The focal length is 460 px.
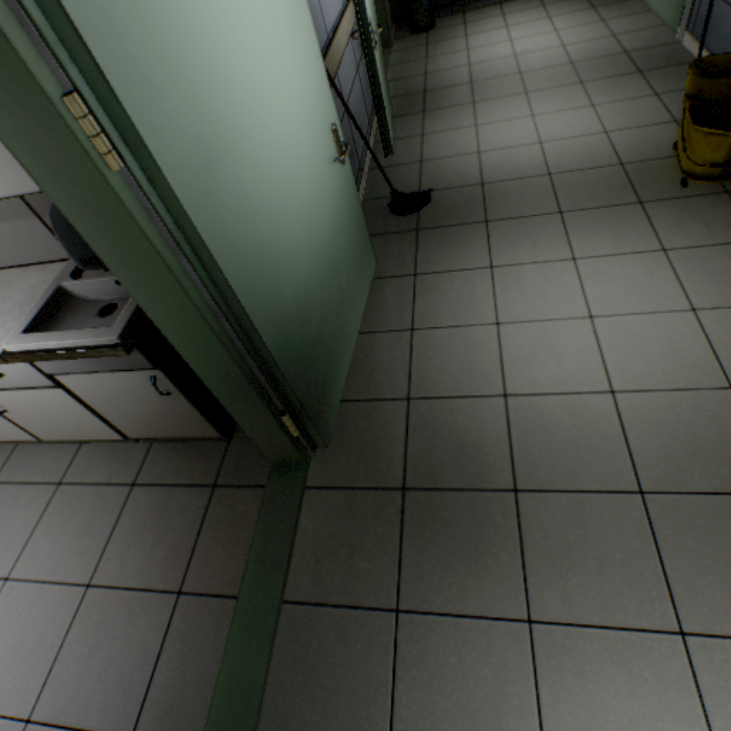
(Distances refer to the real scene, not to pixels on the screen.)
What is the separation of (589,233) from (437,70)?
3461 millimetres

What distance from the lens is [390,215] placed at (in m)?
3.56

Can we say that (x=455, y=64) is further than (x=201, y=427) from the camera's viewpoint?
Yes

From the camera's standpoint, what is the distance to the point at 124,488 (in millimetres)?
2538

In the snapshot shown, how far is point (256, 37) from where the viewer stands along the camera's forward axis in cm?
159

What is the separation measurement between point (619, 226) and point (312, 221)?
6.81 ft

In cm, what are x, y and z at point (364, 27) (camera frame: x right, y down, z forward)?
(-1, -256, 329)

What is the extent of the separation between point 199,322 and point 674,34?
5603 mm

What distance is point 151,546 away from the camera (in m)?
2.29

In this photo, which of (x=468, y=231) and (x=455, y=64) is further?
(x=455, y=64)

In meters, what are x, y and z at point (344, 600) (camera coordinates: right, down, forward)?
(-0.09, 0.97, 1.95)

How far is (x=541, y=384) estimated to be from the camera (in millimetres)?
2350

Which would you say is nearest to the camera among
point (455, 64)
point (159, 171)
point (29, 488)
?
point (159, 171)

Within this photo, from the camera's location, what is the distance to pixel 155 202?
123cm

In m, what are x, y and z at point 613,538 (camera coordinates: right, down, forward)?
(0.99, 0.68, 1.87)

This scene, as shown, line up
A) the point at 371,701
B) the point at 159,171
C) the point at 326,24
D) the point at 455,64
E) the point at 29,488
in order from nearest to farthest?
the point at 159,171, the point at 371,701, the point at 29,488, the point at 326,24, the point at 455,64

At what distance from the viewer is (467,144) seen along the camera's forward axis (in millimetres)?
3965

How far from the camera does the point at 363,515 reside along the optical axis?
2148 mm

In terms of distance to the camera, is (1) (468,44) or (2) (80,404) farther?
(1) (468,44)

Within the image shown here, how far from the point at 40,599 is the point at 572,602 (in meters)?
2.40

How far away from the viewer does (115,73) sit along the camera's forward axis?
3.33 ft

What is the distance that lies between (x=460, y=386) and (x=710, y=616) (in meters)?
1.31

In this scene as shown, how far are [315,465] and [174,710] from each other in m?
1.09
